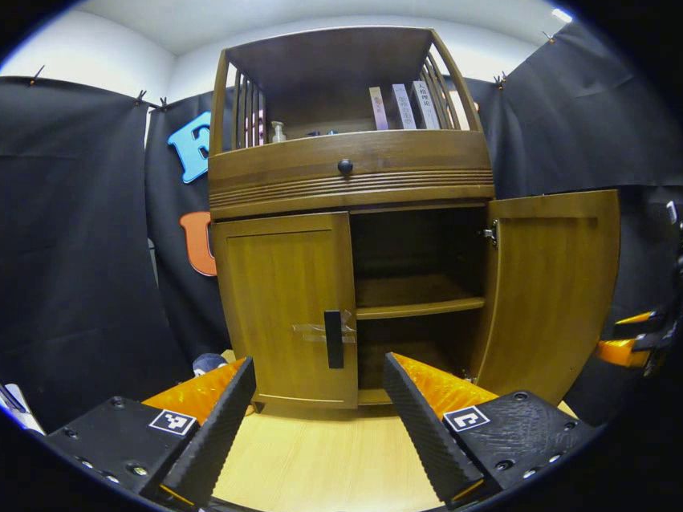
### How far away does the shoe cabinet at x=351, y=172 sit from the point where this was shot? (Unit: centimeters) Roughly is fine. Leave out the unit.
41

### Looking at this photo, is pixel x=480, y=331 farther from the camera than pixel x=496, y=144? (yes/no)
no

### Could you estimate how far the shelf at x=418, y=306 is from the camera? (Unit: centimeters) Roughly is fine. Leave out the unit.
46

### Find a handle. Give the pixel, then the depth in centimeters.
x=333, y=339, 43 cm

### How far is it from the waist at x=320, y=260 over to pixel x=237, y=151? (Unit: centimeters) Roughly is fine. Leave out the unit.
waist not visible

